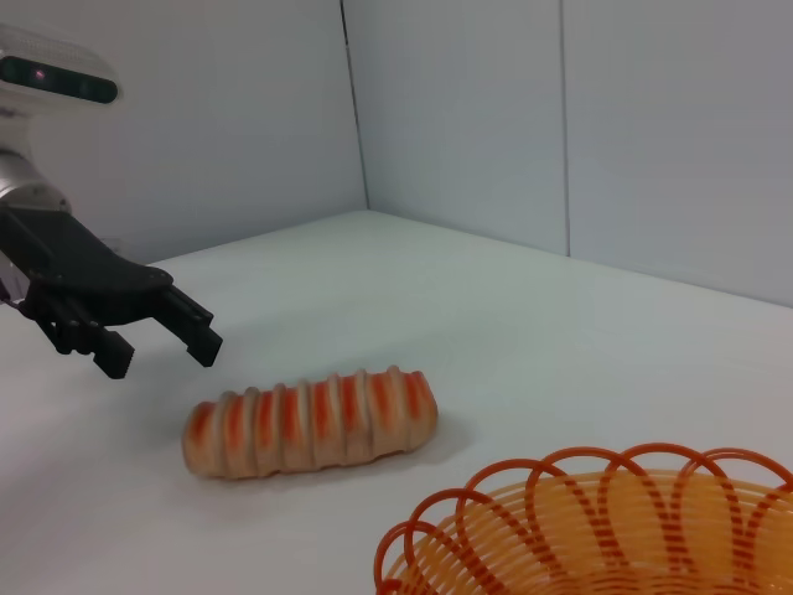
Please report the distance between the lens and the striped orange-and-cream toy loaf. Give it in inches. Format: JSON
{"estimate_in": 16.4}

Determine whether the striped orange-and-cream toy loaf is wider than 5 inches. Format: JSON
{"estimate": false}

Depth estimate for the basket, please. Give it in inches. Format: JSON
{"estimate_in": 12.1}

Please, the length of the striped orange-and-cream toy loaf (inches)? Format: JSON
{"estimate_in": 5.7}

